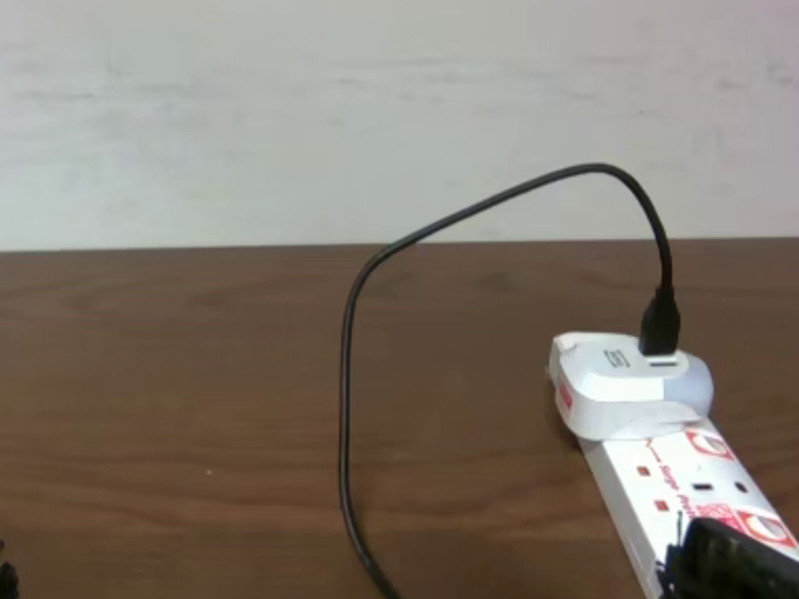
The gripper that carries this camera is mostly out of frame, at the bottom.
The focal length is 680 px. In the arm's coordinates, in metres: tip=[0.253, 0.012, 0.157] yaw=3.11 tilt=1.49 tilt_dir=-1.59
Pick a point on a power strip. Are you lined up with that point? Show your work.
Power strip: pixel (681, 462)
Where the gripper would land if lowered straight down: below the image
Error right in the image ≈ 0.153 m
Error up in the image ≈ 0.177 m
Image right, in the arm's axes = (cos(yaw), sin(yaw)) = (cos(3.11), sin(3.11)) = (-1.000, 0.032)
Image up, in the arm's axes = (-sin(yaw), cos(yaw)) = (-0.032, -1.000)
Move = error right * image right + error up * image up = 0.153 * (-1.000, 0.032) + 0.177 * (-0.032, -1.000) = (-0.159, -0.172) m
New position = tip + move = (0.253, 0.012) + (-0.159, -0.172) = (0.094, -0.160) m
Length of the move = sqrt((-0.159)^2 + (-0.172)^2) = 0.234 m
Lined up (within 0.02 m)? 0.234 >= 0.02, so no
